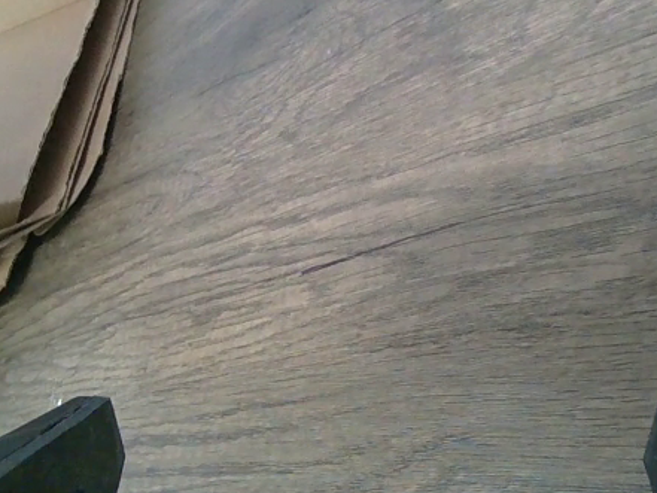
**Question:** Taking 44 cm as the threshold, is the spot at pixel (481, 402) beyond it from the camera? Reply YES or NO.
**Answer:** NO

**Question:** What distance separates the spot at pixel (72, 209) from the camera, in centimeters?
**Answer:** The camera is 43.2 cm from the spot at pixel (72, 209).

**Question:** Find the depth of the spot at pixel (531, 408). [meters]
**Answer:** The depth is 0.165 m.

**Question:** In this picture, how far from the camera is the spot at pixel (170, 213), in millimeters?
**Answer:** The camera is 338 mm from the spot at pixel (170, 213).

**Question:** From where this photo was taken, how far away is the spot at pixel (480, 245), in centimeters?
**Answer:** Its depth is about 19.4 cm.

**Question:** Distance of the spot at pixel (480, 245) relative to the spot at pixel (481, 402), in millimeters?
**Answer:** ~52 mm

